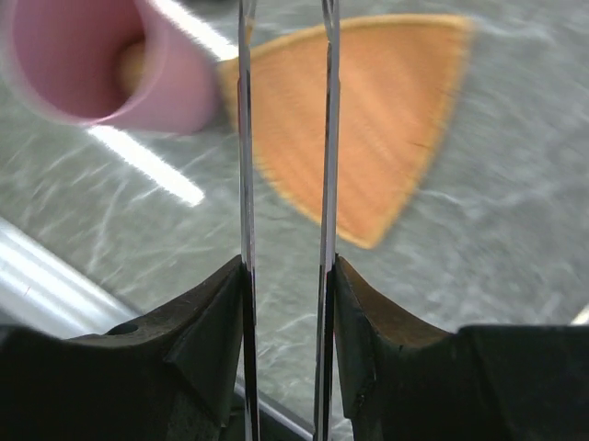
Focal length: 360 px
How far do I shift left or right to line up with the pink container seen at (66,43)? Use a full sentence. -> In the left-right direction, the pink container is displaced from the claw by 183 millimetres to the left.
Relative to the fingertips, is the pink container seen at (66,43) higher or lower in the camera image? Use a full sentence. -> In the camera image, the pink container seen at (66,43) appears higher than the fingertips.
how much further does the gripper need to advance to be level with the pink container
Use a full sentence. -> The fingertips would draw level with the pink container after a forward move of 207 millimetres.
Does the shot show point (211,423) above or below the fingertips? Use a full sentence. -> Point (211,423) appears below the fingertips in the shot.
